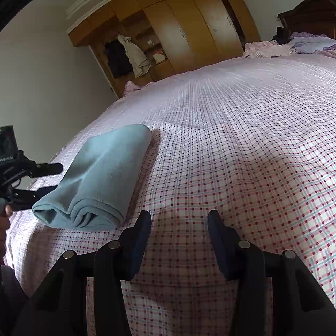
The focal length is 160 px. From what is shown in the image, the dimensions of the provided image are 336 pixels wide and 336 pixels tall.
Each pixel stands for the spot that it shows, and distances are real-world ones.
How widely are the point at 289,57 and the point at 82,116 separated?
109.01 inches

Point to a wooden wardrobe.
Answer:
(179, 34)

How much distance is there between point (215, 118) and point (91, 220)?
21.0 centimetres

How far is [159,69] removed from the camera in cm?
259.9

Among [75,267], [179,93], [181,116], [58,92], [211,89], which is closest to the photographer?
[75,267]

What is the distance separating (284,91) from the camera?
0.20m

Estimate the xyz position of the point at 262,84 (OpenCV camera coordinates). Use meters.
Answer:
(0.196, -0.180, 0.262)

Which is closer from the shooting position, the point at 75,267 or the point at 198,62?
the point at 75,267

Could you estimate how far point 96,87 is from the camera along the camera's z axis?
275.6cm

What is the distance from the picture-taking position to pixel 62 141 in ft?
6.16

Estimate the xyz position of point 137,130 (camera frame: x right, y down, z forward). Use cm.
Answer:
(-4.5, -5.5, 22.6)

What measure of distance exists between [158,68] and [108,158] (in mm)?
3063

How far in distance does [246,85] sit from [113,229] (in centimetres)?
36.7

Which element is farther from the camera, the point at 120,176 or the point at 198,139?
the point at 198,139

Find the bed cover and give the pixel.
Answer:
(257, 154)

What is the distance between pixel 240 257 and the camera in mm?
58

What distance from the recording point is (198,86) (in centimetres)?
44.9

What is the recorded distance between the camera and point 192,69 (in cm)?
234.1

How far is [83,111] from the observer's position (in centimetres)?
235.9
